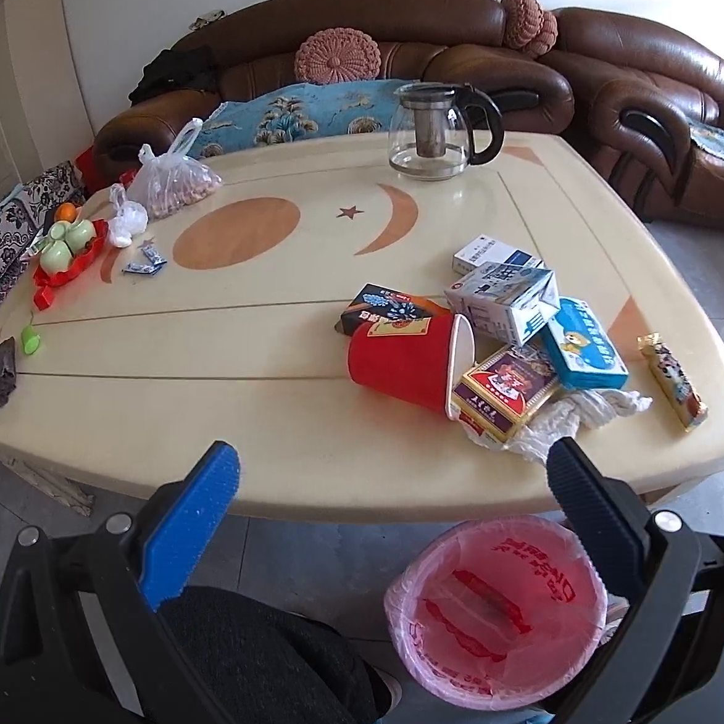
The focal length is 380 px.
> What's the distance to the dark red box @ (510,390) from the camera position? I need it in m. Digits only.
0.27
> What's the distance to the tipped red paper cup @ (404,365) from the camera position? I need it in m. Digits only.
0.27
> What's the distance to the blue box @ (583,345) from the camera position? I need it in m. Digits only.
0.29
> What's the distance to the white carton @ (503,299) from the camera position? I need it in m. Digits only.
0.29
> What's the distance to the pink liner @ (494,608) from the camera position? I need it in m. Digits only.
0.52
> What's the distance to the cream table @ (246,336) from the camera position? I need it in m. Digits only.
0.37
